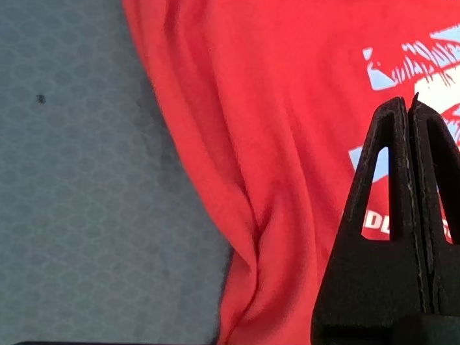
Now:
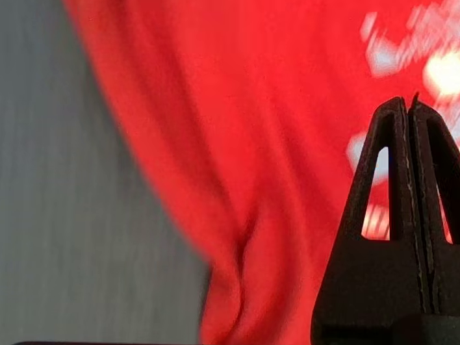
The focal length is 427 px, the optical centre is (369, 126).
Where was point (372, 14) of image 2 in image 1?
[372, 41]
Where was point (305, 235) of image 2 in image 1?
[312, 226]
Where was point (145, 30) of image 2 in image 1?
[189, 53]
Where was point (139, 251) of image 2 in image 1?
[173, 236]
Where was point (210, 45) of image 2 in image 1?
[240, 66]
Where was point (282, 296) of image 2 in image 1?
[292, 279]
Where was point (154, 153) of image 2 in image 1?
[192, 152]
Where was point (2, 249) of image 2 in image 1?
[67, 228]
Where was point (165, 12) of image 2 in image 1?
[205, 39]
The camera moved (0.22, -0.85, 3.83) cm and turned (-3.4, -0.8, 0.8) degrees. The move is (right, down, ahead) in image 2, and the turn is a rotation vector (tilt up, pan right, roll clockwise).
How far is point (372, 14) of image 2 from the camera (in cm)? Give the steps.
Same point in image 1: (372, 41)
Lens distortion: small
With the camera's turn undone = (372, 41) rotated by (3.4, 0.8, -0.8) degrees = (377, 14)
Shift in x = 377 - 372 = 5 px, too small to triangulate
Estimated depth ≈ 20.2 cm
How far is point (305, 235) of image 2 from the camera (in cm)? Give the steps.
Same point in image 1: (312, 226)
Lens distortion: small
With the camera's turn undone = (312, 226) rotated by (3.4, 0.8, -0.8) degrees = (320, 200)
Shift in y = 200 - 235 = -35 px
Pixels from centre = 200 - 126 = 74 px
Depth = (focal length · move down - pixels from centre · move ahead) / shift = (427 · (-0.85) - 74 · 3.83) / (-35) = (-362.95 - 283.42) / (-35) = -646.37 / (-35) = 18.5 cm
